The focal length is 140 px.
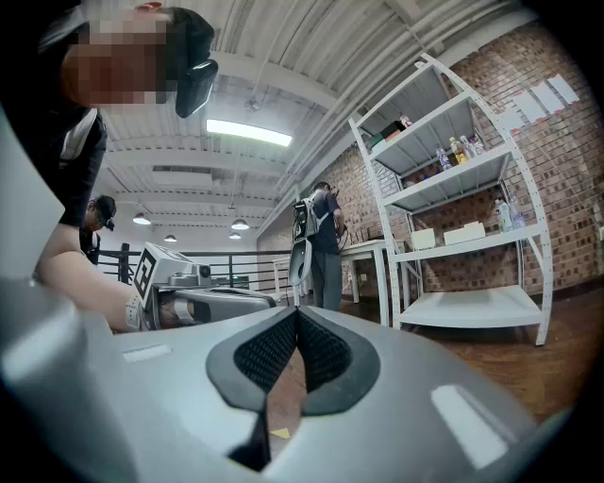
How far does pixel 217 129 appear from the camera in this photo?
1.35 m

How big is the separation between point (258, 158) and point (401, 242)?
2933 millimetres

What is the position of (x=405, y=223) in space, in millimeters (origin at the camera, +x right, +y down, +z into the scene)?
(1105, -158, 1318)

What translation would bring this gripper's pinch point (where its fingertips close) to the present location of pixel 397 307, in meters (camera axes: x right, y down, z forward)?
(0.668, 0.422, 0.707)

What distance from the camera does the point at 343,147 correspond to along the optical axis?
210.5cm

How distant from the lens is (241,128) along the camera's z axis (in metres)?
1.45

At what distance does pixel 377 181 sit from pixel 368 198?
78.5 cm

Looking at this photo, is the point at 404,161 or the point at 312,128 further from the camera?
the point at 312,128

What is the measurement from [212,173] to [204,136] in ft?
3.23

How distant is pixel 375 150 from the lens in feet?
3.28

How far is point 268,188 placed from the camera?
3627mm

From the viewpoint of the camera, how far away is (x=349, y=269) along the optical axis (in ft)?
6.59

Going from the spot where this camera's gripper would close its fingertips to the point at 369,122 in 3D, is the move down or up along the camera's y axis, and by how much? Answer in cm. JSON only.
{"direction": "up", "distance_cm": 116.4}

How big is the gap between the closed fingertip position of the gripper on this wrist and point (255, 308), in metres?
0.04

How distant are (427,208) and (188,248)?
6017 millimetres

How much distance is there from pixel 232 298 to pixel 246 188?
397.9 cm

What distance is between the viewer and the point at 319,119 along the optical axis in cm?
194.9

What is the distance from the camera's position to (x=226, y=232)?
489.8cm

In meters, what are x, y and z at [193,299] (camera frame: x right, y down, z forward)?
(-0.103, 0.059, 0.111)

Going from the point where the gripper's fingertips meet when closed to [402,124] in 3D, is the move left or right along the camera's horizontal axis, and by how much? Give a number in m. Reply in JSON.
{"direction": "right", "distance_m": 0.809}

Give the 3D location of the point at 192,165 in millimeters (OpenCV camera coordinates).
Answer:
(-1936, -1296, 2027)

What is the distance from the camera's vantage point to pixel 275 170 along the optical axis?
288.0 cm

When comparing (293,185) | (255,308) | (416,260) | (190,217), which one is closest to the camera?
(255,308)

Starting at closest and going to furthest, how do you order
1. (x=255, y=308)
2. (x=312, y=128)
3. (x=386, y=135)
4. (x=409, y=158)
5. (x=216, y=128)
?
(x=255, y=308) → (x=386, y=135) → (x=409, y=158) → (x=216, y=128) → (x=312, y=128)

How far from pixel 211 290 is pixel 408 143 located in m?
1.43

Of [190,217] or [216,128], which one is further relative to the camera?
[190,217]

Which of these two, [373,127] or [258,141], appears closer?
[373,127]
